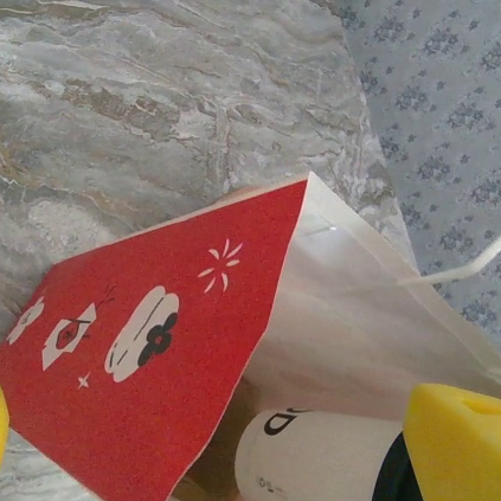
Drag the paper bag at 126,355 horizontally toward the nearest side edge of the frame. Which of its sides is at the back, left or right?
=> right
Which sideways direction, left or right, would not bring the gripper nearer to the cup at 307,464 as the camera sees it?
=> left
